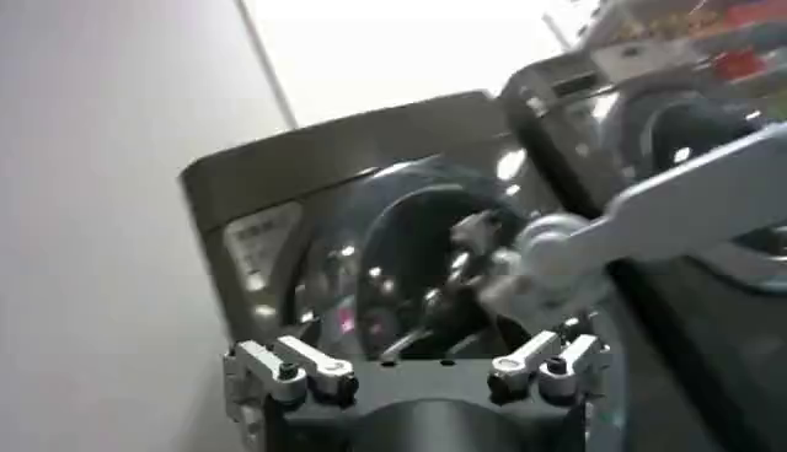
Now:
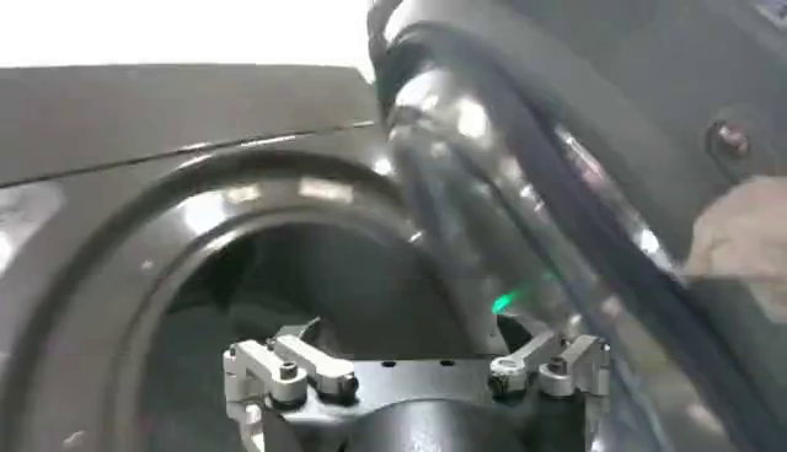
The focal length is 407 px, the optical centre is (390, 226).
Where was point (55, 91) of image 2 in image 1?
[293, 147]
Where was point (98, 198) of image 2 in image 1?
[318, 210]
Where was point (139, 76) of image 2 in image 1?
[334, 129]
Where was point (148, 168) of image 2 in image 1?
[341, 190]
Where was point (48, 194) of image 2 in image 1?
[295, 210]
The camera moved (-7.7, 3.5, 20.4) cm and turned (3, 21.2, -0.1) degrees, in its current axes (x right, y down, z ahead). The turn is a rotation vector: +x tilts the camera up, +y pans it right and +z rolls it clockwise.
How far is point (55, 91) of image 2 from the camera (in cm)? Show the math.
In image 1: (293, 147)
Lens distortion: small
Corrected for the turn = (293, 147) rotated by (-3, -21.2, 0.1) degrees = (111, 157)
Shift in y = 157 - 91 = 66 px
Pixels from centre = 157 - 226 = -69 px
Depth = (focal length · move down - pixels from centre · move ahead) / shift = (407 · 3.5 - (-69) · 20.4) / 66 = (1424.5 - (-1407.6)) / 66 = 2832.1 / 66 = 42.9 cm
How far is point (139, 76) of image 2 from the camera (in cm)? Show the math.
In image 1: (334, 129)
Lens distortion: small
Corrected for the turn = (334, 129) rotated by (-3, -21.2, 0.1) degrees = (166, 140)
Shift in y = 140 - 76 = 64 px
Pixels from centre = 140 - 226 = -86 px
Depth = (focal length · move down - pixels from centre · move ahead) / shift = (407 · 3.5 - (-86) · 20.4) / 64 = (1424.5 - (-1754.4)) / 64 = 3178.9 / 64 = 49.7 cm
